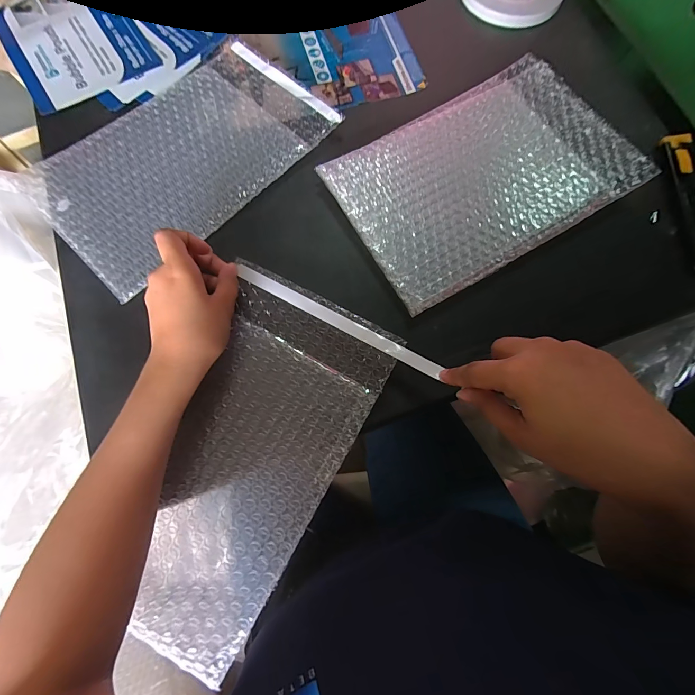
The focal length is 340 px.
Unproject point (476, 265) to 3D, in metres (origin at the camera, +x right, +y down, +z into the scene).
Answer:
(0.126, -0.080, 0.335)

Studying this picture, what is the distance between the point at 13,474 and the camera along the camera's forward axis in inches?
17.86

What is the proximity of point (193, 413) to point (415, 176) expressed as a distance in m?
0.32

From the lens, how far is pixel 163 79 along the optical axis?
40.5 centimetres

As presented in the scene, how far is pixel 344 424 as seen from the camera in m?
0.30

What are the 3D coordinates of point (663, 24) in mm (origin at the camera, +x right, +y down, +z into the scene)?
(450, -461, 487)

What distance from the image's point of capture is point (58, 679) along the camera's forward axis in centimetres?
19.1

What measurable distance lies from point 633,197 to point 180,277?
46.0 centimetres

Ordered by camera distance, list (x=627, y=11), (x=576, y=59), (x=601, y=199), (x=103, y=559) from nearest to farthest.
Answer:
(x=103, y=559) < (x=601, y=199) < (x=576, y=59) < (x=627, y=11)

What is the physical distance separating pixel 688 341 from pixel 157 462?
0.54m

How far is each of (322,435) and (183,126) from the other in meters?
0.37

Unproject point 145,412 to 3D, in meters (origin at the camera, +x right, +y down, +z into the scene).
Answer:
(-0.145, 0.046, 0.245)

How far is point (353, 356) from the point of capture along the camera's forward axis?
309 mm

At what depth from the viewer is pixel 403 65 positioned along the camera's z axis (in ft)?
1.36

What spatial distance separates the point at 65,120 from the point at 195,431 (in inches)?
15.25

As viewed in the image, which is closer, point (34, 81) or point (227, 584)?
point (227, 584)

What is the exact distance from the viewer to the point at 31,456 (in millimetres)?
464

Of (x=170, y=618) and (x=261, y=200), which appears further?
(x=261, y=200)

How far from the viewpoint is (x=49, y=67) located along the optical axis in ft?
1.31

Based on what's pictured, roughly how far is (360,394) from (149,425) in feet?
0.54

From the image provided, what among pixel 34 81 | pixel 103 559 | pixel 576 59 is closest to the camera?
pixel 103 559

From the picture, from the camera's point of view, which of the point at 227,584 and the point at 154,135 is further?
the point at 154,135

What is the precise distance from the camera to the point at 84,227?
1.129ft
